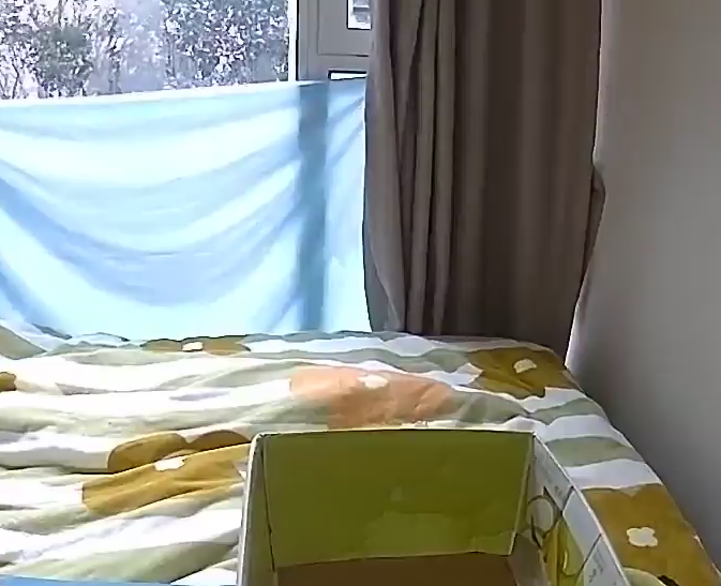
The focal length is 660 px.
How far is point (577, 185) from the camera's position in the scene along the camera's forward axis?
1.518 m

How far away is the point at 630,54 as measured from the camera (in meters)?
1.312

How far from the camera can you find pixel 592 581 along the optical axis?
40.4 cm

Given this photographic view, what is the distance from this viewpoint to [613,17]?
4.484 ft

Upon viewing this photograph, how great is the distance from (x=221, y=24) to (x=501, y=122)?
721mm

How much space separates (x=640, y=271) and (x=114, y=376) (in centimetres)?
108.2

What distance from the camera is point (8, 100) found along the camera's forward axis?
1.476 metres

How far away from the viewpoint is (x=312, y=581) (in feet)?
1.661

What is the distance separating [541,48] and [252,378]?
0.999 meters

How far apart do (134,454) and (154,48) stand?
1061 mm

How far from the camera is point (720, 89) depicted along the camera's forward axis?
999 millimetres

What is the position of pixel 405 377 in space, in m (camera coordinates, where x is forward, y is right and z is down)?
(1.175, 0.081, 0.151)

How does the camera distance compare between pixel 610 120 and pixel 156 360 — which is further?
pixel 610 120

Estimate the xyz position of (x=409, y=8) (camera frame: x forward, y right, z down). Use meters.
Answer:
(1.360, 0.114, -0.639)

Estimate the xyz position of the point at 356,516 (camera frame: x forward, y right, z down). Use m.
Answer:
(0.535, -0.003, 0.189)

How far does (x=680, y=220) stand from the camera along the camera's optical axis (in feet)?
3.803

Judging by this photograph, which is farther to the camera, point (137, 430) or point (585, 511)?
point (137, 430)

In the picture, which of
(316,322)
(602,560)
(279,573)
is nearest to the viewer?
(602,560)

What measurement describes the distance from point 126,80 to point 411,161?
727 millimetres

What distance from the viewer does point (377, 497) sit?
0.537 m

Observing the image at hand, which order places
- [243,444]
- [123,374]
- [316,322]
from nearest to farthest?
[243,444] < [123,374] < [316,322]

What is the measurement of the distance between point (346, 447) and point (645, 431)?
0.940 m
